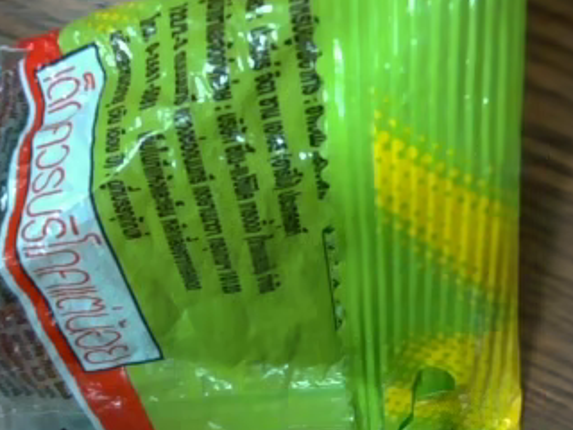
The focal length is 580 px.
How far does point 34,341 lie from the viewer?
0.289 ft

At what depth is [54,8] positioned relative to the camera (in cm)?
9.6

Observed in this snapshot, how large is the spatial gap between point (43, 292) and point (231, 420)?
35mm

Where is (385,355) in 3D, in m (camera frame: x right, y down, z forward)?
(0.014, 0.020, 0.081)

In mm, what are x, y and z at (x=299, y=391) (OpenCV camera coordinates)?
(2, 26, 85)

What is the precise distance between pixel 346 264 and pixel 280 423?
0.097 feet

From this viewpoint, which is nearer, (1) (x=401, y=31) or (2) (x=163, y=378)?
(1) (x=401, y=31)

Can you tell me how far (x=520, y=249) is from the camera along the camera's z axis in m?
0.085

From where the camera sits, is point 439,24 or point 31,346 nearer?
point 439,24

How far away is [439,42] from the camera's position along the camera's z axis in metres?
0.066

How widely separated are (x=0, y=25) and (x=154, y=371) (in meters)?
0.066

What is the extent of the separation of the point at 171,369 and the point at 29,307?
2.3 cm

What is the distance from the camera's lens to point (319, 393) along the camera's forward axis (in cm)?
8.5

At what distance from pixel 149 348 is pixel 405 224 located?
42mm

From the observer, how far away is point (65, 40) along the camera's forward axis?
84mm

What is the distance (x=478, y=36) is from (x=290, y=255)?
0.034 metres

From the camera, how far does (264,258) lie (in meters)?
0.078

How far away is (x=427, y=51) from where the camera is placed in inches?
2.64

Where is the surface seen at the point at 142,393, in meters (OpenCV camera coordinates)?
(-0.023, 0.028, 0.090)

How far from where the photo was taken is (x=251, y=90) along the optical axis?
0.071 m
